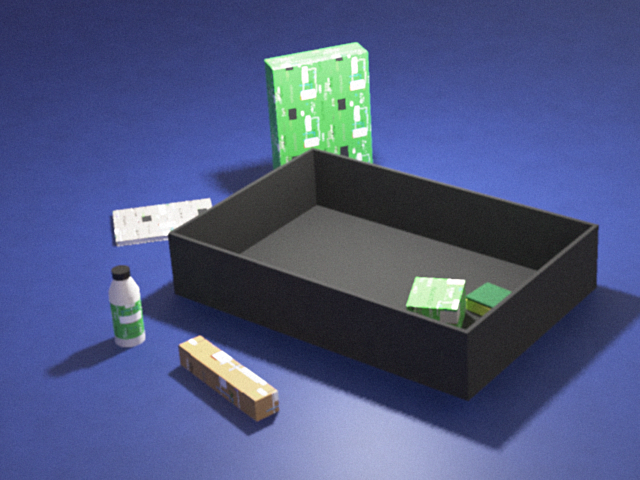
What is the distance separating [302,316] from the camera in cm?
237.8

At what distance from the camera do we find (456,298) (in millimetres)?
2369

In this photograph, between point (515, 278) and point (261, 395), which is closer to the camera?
point (261, 395)

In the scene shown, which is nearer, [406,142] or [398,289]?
[398,289]

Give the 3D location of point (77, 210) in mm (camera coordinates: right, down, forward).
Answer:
(-470, -57, 2870)

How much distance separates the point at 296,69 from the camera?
2.697 m

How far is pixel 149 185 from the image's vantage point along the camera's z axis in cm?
294.9

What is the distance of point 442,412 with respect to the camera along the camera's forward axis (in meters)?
2.203

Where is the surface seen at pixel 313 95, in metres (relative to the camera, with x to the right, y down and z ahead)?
(-0.012, -0.267, 2.732)

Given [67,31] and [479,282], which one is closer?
[479,282]

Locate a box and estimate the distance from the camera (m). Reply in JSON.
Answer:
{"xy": [319, 103], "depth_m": 2.744}

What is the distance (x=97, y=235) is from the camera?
9.094 feet

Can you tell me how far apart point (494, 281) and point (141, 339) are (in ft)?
1.990

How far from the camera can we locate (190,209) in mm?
2820

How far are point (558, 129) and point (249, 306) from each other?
936 mm

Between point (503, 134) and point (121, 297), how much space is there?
1.031 metres

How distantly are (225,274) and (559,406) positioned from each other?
0.603 metres

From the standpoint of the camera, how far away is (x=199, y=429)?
2201 mm
